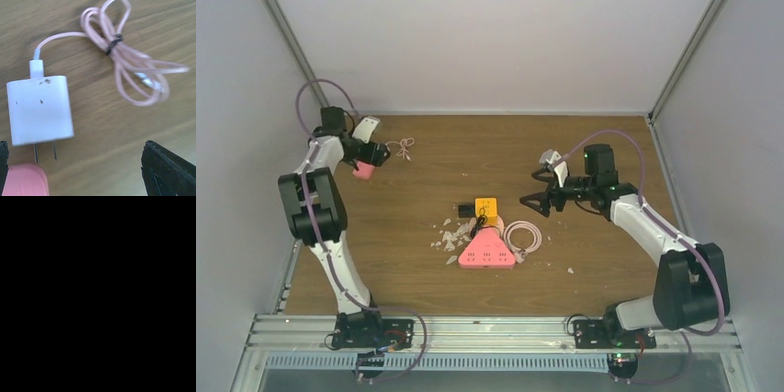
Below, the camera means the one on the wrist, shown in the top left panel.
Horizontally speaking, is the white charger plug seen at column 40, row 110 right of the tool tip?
no
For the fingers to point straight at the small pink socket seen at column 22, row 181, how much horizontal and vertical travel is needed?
3.5cm to the left, 3.5cm down
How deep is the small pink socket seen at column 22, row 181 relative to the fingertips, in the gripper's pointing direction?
0.8cm
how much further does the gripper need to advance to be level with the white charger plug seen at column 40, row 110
2.9cm
